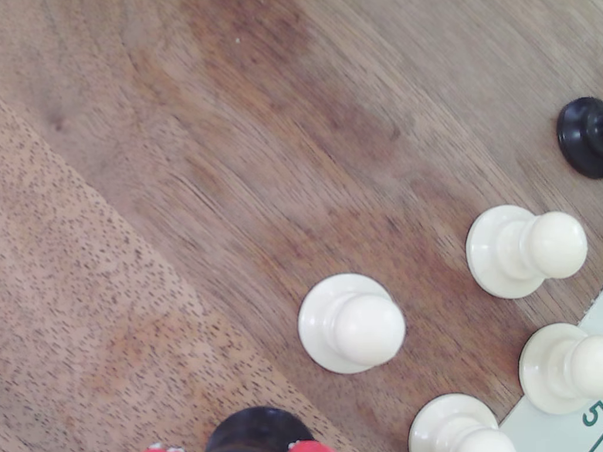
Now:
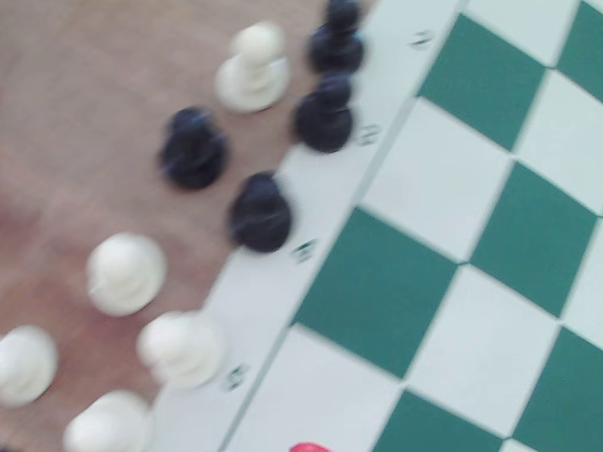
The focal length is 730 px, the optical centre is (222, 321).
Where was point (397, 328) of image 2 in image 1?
out of view
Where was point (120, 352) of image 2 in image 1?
[474, 347]
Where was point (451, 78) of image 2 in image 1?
out of view
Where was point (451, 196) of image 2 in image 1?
out of view
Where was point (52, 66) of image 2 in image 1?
out of view
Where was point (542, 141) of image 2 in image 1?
out of view
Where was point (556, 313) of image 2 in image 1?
out of view
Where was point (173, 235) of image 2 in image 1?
hidden
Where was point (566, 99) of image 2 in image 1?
out of view
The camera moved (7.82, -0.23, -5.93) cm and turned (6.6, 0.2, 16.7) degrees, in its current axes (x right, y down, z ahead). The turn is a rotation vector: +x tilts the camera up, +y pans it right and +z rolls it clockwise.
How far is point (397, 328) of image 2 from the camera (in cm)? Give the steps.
Same point in image 1: out of view, so can't triangulate
Estimated depth ≈ 19.2 cm
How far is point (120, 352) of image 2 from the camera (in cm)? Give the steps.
Same point in image 1: (474, 347)
Lens distortion: too large to triangulate
Estimated depth ≈ 19.4 cm
